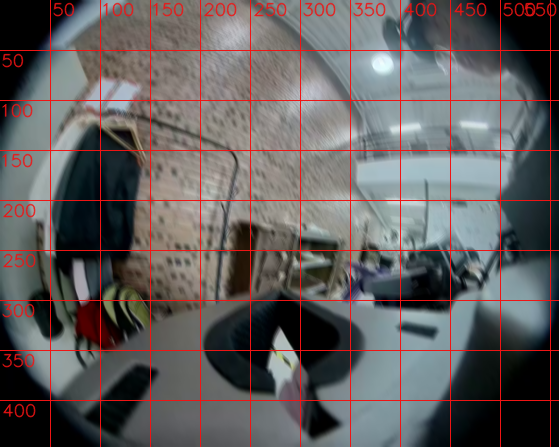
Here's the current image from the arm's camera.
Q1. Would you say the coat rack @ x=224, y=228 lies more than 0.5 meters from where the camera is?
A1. Yes

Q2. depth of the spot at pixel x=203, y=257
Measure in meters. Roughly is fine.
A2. Roughly 1.0 meters

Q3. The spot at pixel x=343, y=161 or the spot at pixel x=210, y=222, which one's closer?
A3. The spot at pixel x=210, y=222

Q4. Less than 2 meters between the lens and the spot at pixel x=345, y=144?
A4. No

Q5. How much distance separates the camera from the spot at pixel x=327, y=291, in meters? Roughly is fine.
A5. Roughly 1.5 meters

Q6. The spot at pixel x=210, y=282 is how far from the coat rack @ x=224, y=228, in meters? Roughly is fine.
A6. Roughly 0.6 meters

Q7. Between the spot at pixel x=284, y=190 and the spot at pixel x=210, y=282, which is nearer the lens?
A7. The spot at pixel x=210, y=282

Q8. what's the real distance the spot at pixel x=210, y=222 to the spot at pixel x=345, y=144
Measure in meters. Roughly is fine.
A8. Roughly 3.3 meters

